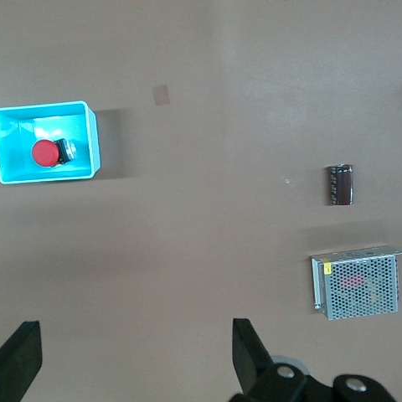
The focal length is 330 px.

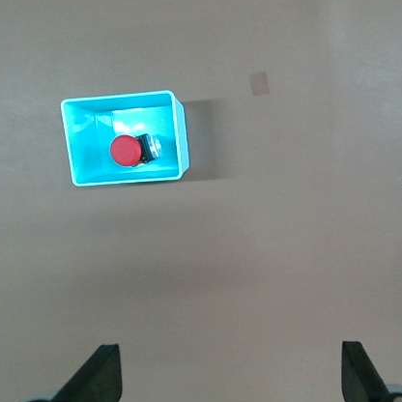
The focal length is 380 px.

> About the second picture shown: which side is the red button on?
Left.
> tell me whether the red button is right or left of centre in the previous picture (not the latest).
Left.
